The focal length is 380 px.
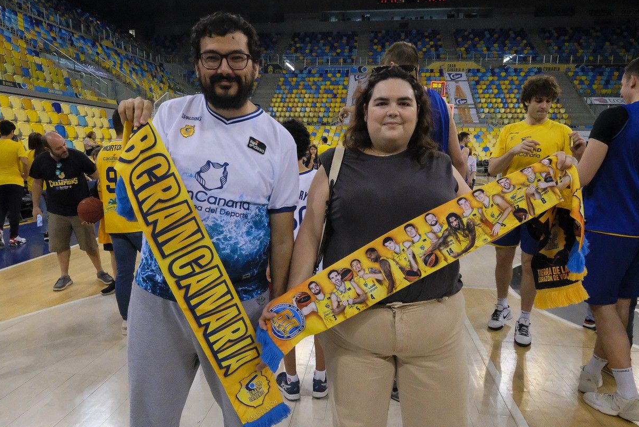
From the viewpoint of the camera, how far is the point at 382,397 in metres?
1.24

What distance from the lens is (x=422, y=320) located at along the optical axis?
1196mm

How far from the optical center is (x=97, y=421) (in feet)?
6.51

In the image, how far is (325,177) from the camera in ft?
4.25

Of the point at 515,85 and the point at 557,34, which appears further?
the point at 557,34

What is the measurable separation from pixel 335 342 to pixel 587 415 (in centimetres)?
168

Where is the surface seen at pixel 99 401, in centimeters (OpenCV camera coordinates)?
(-123, 105, 213)

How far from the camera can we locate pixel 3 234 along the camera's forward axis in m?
5.86

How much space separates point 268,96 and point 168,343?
1981cm

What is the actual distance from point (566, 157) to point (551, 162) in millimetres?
49

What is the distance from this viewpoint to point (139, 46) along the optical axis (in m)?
21.0

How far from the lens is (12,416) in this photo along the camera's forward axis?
2.01 metres

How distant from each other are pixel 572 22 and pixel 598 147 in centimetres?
2569

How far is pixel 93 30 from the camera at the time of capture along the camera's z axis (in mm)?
17082

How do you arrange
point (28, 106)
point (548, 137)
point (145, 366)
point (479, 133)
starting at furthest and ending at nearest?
point (479, 133), point (28, 106), point (548, 137), point (145, 366)

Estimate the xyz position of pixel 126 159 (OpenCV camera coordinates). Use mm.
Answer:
(-605, -169, 1199)

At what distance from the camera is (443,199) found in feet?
4.11

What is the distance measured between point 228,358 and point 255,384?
13cm

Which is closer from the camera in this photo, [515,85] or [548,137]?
[548,137]

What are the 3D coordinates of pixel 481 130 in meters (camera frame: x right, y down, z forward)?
(6.47, -3.28, 15.18)

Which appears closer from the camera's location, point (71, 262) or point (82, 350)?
point (82, 350)

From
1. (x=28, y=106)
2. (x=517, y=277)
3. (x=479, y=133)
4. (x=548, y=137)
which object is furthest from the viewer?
(x=479, y=133)

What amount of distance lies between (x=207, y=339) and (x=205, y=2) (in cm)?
2380
